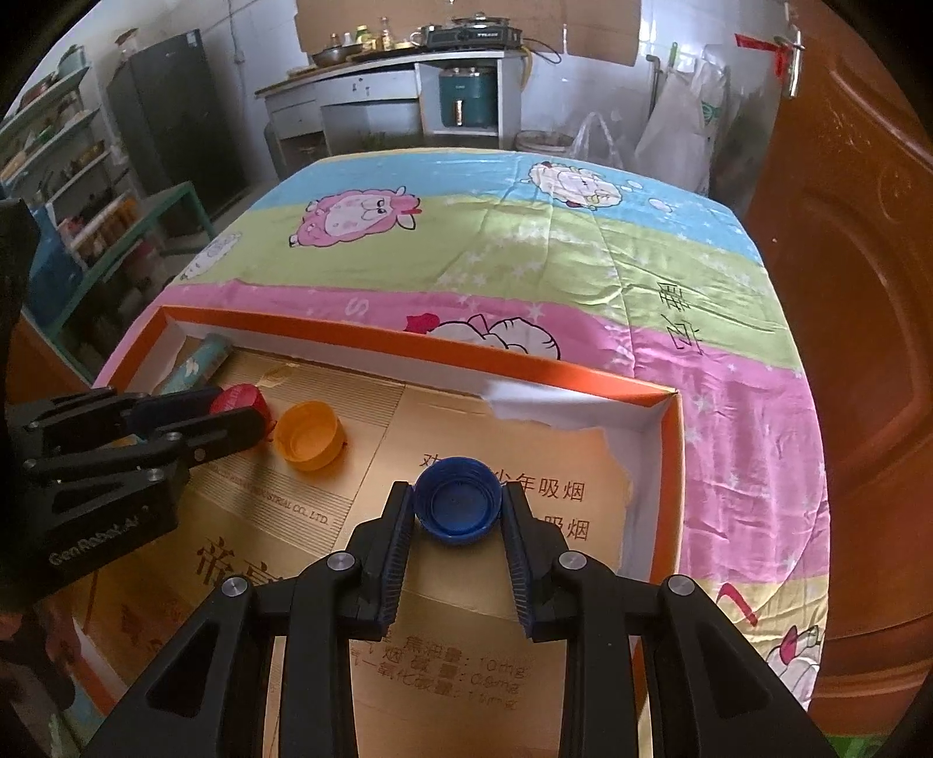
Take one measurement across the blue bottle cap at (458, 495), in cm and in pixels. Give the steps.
Physical size ≈ 3.1 cm
Endpoints: (458, 456), (458, 545)
Apparent size = 545 - 456 = 89 px
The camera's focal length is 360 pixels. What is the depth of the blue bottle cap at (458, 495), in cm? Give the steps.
Depth = focal length × physical size / apparent size = 360 × 3.1 / 89 = 12.5 cm
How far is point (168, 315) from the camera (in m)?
0.183
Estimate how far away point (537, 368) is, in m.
0.132
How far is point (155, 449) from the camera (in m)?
0.087
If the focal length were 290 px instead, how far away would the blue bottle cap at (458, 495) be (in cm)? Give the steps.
Depth = focal length × physical size / apparent size = 290 × 3.1 / 89 = 10.1 cm
